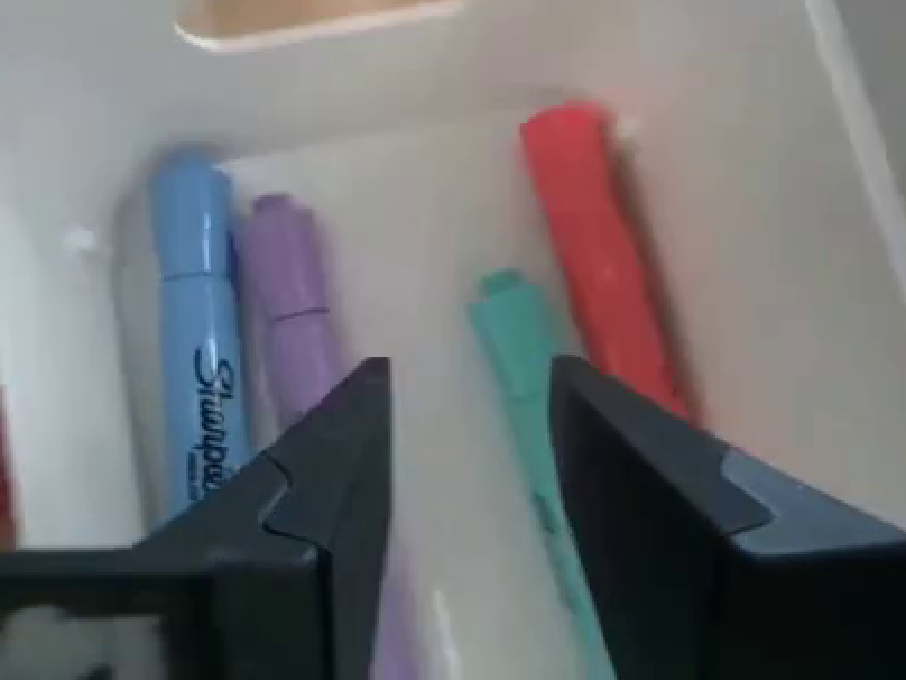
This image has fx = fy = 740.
### If a strip of tape covers one side edge of the picture far enough to hide the purple marker at [281, 263] but not the red-capped marker at [566, 131], which edge is it on: right or left?
left

### Imagine a barrier running down the right edge of the frame. Which would be nearer to it sideways, the red-capped marker at [566, 131] or the blue cap at [187, 182]?
the red-capped marker

### If objects were handed over in order from the top of the image to the bottom, which of the purple marker at [281, 263] or the red-capped marker at [566, 131] would be handed over first?
the red-capped marker

### Would swinging the camera right bring the purple marker at [281, 263] closer to the middle of the image?
no

### If the wrist turned the camera away from the white bin at [655, 10], would it be turning right or left?
left

